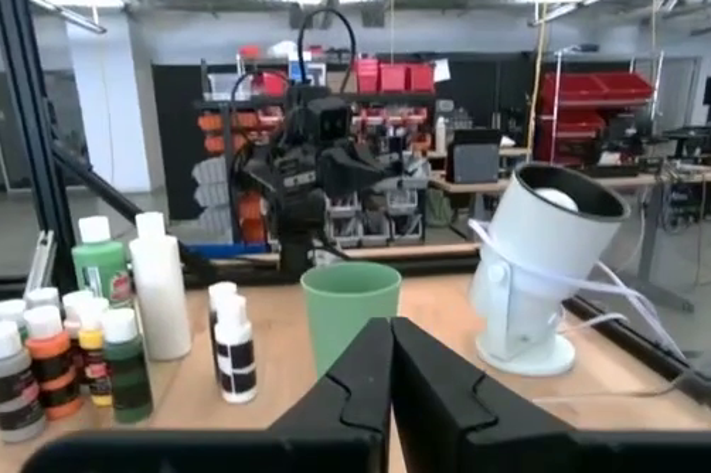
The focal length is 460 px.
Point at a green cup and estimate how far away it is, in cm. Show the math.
Location: (350, 298)
Edge pixels: (309, 323), (397, 308)
Span in pixels = √((397 − 309)² + (323 − 308)²) = 89 px
Real span ≈ 7.4 cm
Distance from the camera = focal length × real span / span in pixels = 460 × 7.4 / 89 = 38.2 cm
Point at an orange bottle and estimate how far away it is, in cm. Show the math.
Location: (48, 344)
Edge pixels: (39, 308), (66, 416)
Span in pixels = √((66 − 39)² + (416 − 308)²) = 111 px
Real span ≈ 10.3 cm
Distance from the camera = focal length × real span / span in pixels = 460 × 10.3 / 111 = 42.7 cm
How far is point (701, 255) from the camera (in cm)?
325.2
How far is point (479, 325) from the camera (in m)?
0.581
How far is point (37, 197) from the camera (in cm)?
67.1
